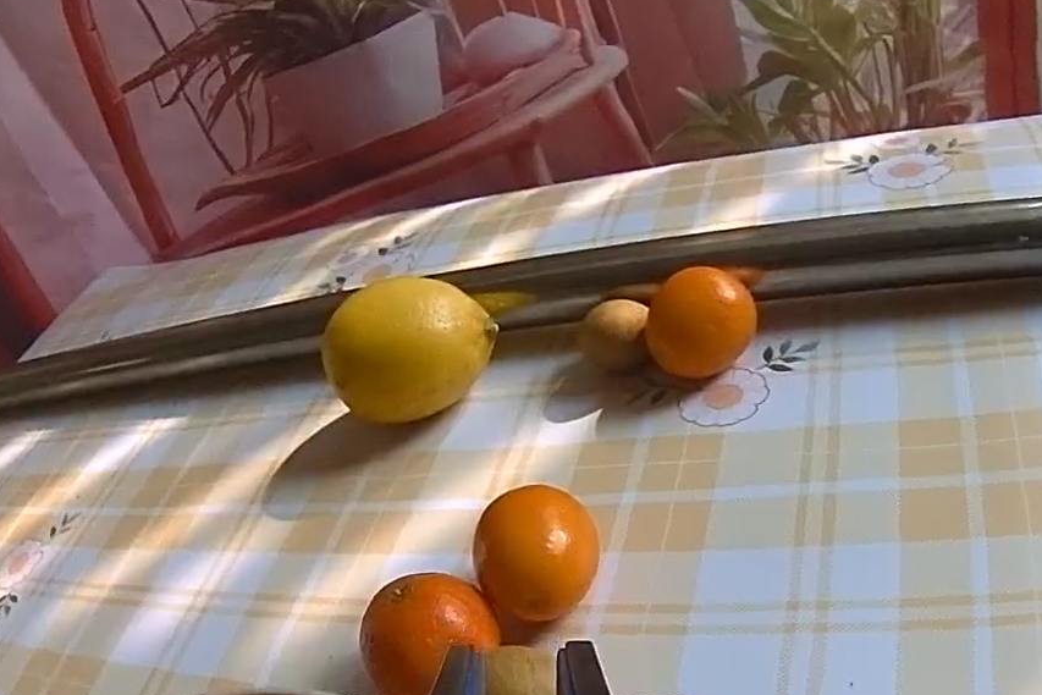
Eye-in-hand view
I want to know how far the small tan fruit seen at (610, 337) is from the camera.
309mm
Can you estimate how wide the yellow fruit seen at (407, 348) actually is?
55mm
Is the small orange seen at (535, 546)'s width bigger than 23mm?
Yes
